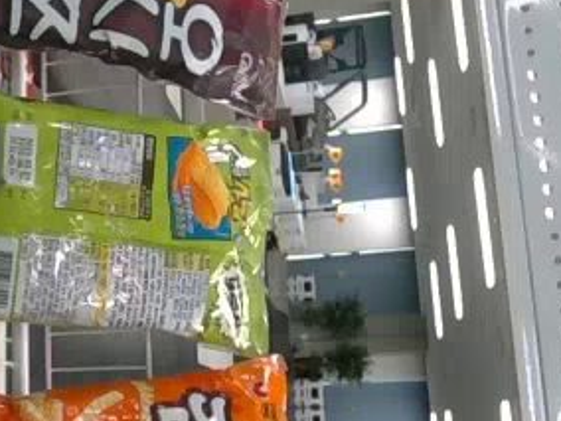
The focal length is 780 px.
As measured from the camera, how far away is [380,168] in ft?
23.817

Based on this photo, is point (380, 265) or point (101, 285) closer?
point (101, 285)

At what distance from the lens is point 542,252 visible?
522 mm

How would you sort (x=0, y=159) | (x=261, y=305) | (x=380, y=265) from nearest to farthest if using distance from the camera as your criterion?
(x=0, y=159) → (x=261, y=305) → (x=380, y=265)

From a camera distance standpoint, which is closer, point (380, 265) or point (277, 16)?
point (277, 16)

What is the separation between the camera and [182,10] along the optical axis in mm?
539

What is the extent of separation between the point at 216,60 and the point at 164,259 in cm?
14.9

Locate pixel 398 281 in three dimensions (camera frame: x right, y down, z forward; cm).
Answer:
(102.7, 64.8, 719.9)

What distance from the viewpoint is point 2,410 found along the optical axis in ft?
1.443

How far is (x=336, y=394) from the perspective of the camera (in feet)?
23.747

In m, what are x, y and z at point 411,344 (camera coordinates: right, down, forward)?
(1.141, 1.201, 7.089)

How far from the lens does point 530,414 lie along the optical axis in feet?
1.641

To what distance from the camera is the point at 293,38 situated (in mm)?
7805

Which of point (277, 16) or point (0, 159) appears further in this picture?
point (277, 16)

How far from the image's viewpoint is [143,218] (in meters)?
0.496

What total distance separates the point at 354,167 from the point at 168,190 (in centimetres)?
685.0

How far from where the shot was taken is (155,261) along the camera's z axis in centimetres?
49.9

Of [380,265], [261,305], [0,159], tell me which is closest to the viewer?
[0,159]

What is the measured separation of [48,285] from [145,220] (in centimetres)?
7.6

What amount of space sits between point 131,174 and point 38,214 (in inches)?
2.60

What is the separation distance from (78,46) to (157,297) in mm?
176

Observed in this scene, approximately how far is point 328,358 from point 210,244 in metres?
6.846

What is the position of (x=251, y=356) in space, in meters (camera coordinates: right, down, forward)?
(-0.021, 0.104, 0.553)
